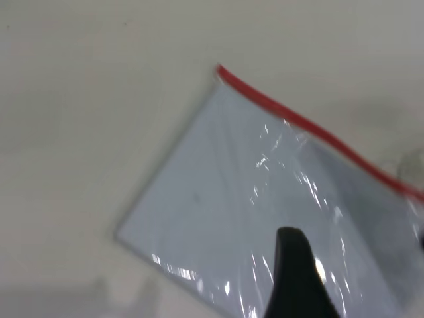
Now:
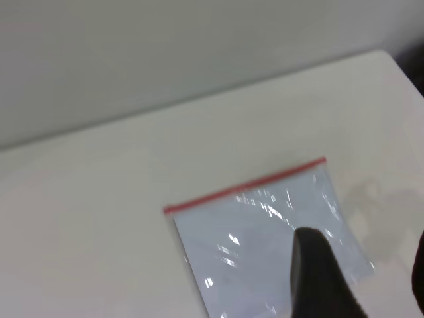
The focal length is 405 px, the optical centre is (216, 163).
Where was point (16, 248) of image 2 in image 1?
out of view
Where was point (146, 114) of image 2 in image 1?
out of view
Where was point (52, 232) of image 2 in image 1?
[22, 123]
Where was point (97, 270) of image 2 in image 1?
[87, 196]
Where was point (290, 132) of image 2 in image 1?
[392, 52]
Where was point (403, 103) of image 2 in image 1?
out of view
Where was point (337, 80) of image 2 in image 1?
out of view
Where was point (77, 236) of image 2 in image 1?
[62, 137]
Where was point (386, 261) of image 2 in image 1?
out of view
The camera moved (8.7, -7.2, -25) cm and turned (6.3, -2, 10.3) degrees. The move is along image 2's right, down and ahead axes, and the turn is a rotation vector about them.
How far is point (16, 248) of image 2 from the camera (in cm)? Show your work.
In image 1: out of view, so can't triangulate
Depth by eye ≈ 63.3 cm
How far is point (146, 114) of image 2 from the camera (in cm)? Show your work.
In image 1: out of view, so can't triangulate
Depth by eye ≈ 78.7 cm
